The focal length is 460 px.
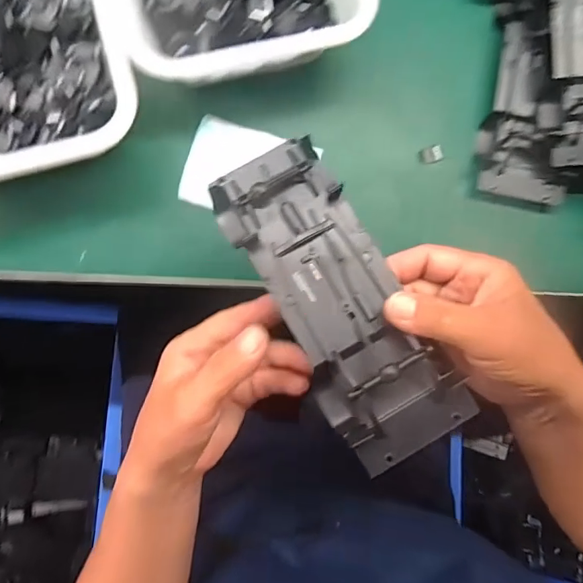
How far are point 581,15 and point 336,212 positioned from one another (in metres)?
0.272

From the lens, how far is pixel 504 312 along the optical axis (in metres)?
0.244

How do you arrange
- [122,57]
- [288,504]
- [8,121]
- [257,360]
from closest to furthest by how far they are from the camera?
[257,360], [122,57], [8,121], [288,504]

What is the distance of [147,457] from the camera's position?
0.272m

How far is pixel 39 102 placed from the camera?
0.367m

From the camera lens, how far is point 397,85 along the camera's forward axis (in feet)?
1.337

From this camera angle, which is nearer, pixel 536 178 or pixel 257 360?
pixel 257 360

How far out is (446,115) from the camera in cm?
39.6

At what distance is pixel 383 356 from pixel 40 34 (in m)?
0.360

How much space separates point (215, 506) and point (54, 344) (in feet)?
1.642

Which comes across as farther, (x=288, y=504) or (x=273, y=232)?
(x=288, y=504)

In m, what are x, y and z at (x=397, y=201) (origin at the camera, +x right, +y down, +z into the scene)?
(0.088, -0.075, 0.386)

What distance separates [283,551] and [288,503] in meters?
0.085

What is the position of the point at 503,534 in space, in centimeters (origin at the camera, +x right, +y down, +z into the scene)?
(38.7, 44.3, 84.3)

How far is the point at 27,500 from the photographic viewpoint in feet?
2.551

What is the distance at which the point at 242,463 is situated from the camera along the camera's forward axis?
0.479 metres

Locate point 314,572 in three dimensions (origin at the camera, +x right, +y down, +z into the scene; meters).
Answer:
(0.015, 0.187, 0.307)

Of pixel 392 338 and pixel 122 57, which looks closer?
pixel 392 338

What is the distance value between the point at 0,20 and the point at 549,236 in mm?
476

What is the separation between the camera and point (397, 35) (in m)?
0.414

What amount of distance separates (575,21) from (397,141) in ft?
0.518

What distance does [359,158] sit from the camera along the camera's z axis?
15.52 inches

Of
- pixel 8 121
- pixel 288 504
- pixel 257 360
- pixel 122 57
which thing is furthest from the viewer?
pixel 288 504
